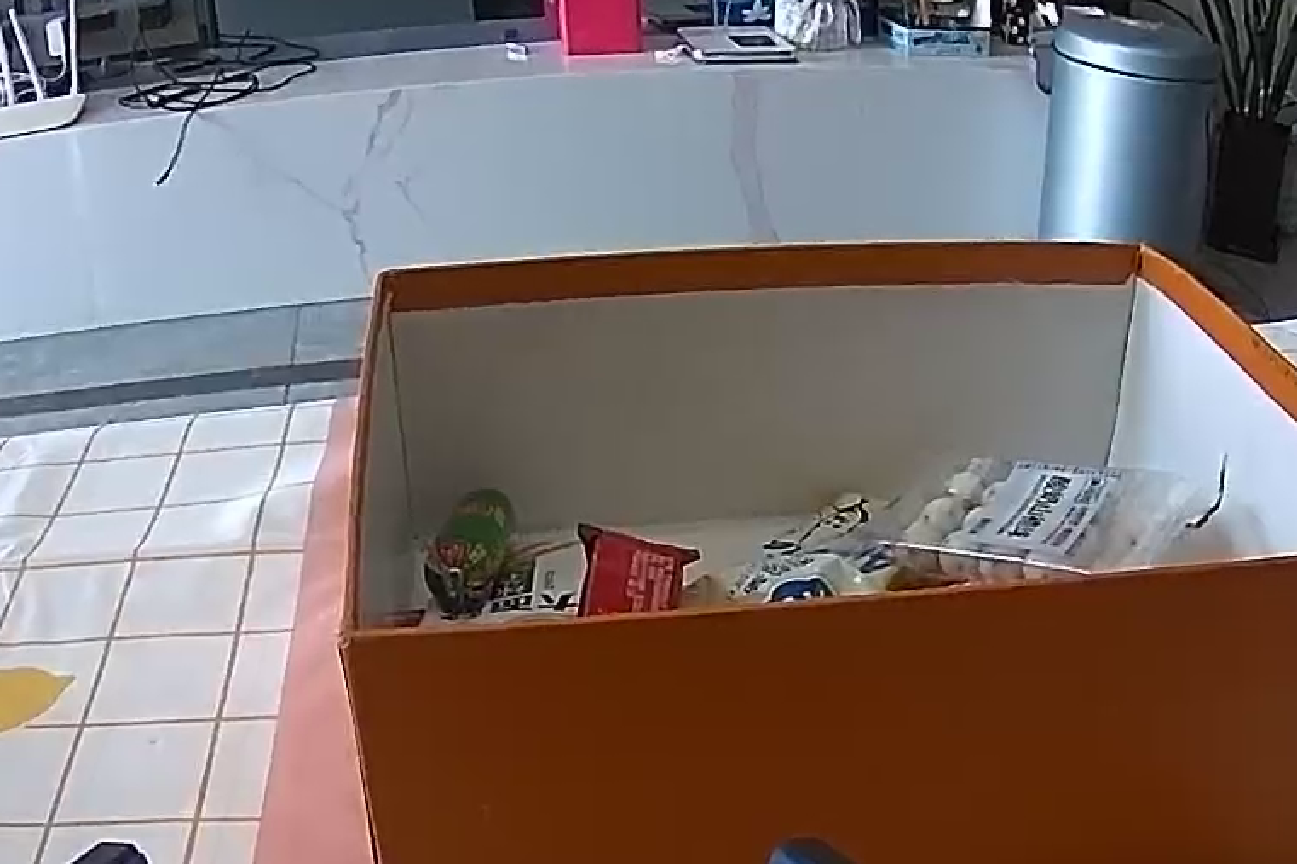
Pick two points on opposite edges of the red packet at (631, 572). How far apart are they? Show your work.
Real span ≈ 2.9 cm
Edges: (583, 570), (687, 575)
Apparent span = √((687 - 583)² + (575 - 570)²) = 104 px
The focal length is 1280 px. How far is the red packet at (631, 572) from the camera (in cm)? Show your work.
Distance = focal length × real span / apparent span = 1280 × 2.9 / 104 = 35.7 cm
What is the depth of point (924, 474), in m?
0.471
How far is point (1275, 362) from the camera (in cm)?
34.1
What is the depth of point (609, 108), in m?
1.625
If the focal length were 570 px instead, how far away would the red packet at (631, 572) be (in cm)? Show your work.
Distance = focal length × real span / apparent span = 570 × 2.9 / 104 = 15.9 cm
